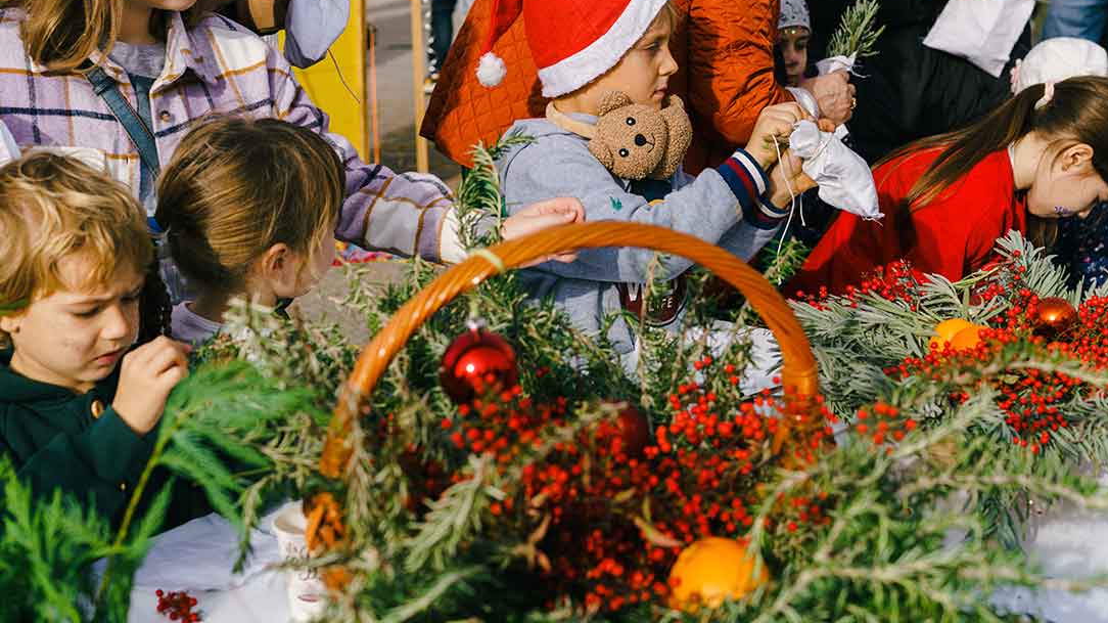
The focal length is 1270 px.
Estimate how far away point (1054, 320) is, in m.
1.878
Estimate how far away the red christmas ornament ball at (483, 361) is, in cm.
128.6
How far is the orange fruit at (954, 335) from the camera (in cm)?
185.0
